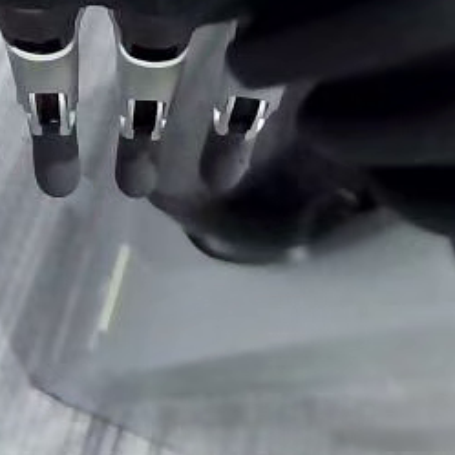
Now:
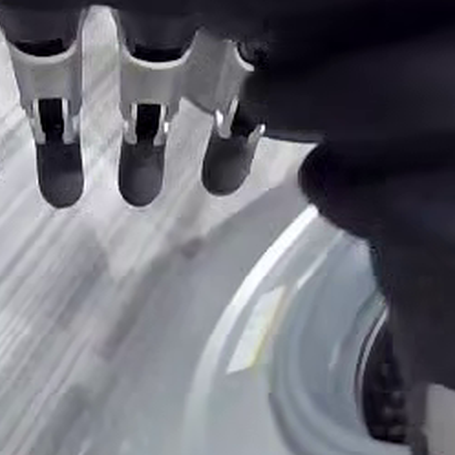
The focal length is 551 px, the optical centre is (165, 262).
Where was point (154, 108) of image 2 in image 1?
on the gripper
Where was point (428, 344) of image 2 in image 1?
on the gripper
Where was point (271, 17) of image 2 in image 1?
on the gripper
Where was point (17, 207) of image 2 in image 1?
out of view
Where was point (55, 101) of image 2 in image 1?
on the gripper
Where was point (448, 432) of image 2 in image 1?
on the gripper
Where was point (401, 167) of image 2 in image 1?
on the gripper
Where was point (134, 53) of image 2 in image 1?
on the gripper
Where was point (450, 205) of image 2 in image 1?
on the gripper
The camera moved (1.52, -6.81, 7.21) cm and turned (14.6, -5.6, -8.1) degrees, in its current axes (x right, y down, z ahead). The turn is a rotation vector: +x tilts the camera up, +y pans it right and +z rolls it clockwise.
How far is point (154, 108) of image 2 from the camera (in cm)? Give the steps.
In image 1: it moves with the camera, so can't triangulate
Estimated depth ≈ 14.9 cm
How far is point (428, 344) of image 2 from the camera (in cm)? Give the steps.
In image 1: it moves with the camera, so can't triangulate
Estimated depth ≈ 8.1 cm
